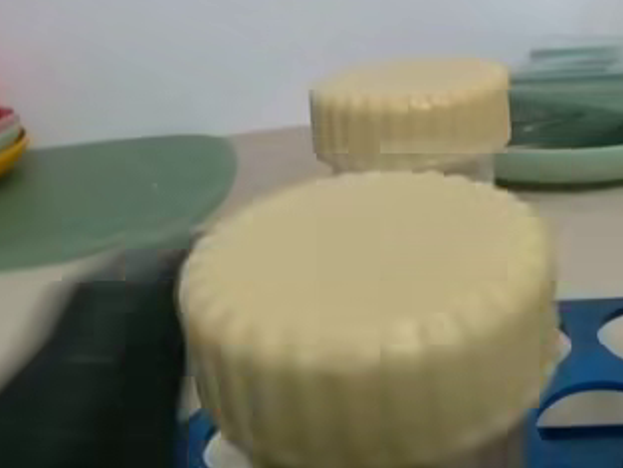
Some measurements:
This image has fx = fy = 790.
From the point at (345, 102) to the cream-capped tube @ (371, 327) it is 68 millimetres.
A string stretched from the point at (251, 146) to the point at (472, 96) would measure 426 millimetres.
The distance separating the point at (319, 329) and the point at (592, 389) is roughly 115 millimetres.
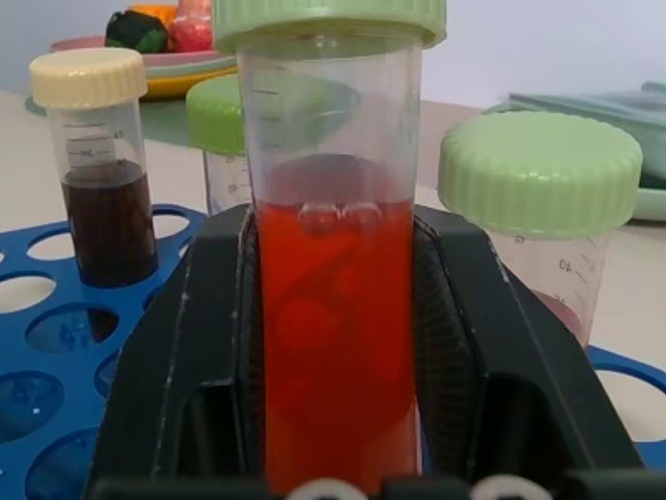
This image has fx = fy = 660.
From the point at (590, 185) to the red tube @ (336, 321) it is 41 millimetres.
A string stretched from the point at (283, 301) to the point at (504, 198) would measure 35 millimetres.
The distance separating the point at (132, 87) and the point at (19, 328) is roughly 79 millimetres.
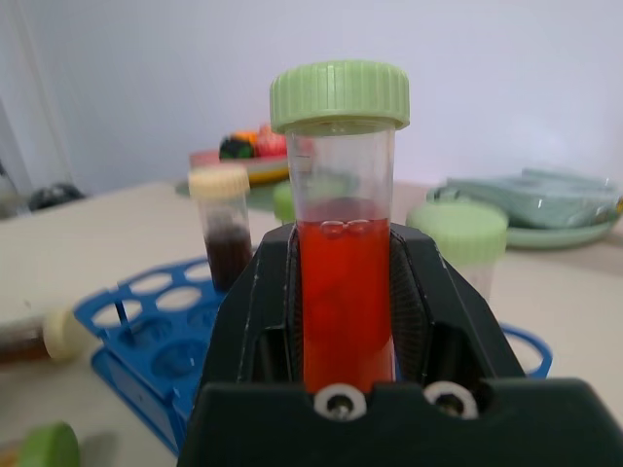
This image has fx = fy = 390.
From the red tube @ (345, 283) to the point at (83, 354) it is 243 millimetres.
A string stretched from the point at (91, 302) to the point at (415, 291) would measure 228 millimetres.
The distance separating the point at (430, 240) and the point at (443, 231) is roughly 15 millimetres.
